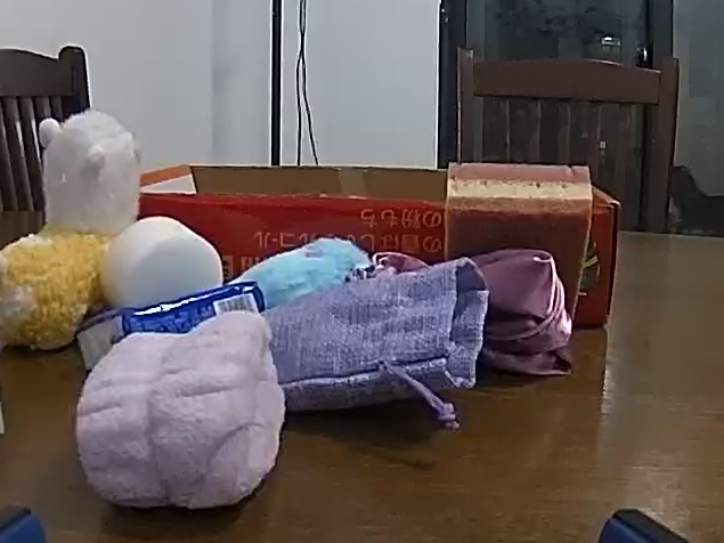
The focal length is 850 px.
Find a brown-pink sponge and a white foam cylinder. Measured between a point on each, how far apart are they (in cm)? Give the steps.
Brown-pink sponge: pixel (518, 202), depth ≈ 39.1 cm
White foam cylinder: pixel (161, 261), depth ≈ 43.4 cm
Difference across the image ≈ 17.8 cm
Depth difference = 43.4 − 39.1 = 4.3 cm
Straight-line distance = √(difference across the image² + depth difference²) = √(17.8² + 4.3²) = 18.3 cm
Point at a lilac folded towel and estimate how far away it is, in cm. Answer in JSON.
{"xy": [181, 413], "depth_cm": 24.7}
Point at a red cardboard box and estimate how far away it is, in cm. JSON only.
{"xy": [324, 216], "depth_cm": 49.6}
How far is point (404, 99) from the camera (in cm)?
216.1
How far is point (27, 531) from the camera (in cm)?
12.3
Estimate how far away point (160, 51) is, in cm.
186.3
